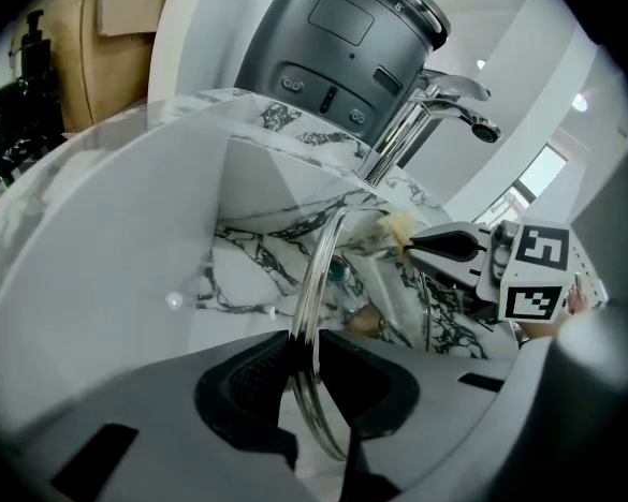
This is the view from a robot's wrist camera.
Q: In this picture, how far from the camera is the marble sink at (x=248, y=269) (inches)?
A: 8.0 inches
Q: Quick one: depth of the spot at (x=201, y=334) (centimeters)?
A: 13.1 centimeters
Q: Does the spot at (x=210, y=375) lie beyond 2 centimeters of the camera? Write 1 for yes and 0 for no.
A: 1
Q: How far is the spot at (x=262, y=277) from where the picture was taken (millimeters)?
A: 206 millimeters
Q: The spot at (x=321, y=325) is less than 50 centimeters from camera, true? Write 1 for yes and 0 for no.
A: 1
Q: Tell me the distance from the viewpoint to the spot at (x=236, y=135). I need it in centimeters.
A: 14.0 centimeters
